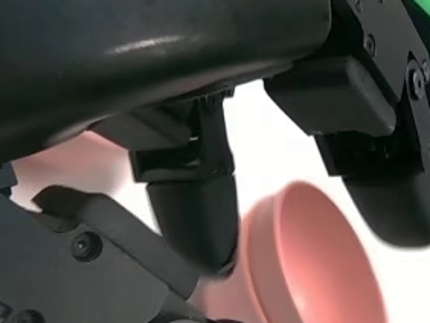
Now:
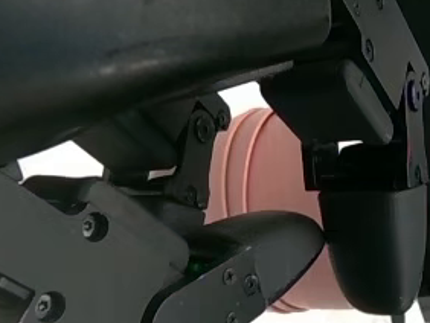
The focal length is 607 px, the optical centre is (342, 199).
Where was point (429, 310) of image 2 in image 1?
out of view
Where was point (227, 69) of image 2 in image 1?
on the gripper
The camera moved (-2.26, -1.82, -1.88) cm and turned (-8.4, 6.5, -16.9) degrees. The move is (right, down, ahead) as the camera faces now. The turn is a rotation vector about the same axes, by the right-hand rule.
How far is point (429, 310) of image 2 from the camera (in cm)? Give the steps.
In image 1: out of view, so can't triangulate
Estimated depth ≈ 123.2 cm
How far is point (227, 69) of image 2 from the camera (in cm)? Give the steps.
In image 1: it moves with the camera, so can't triangulate
Estimated depth ≈ 8.2 cm
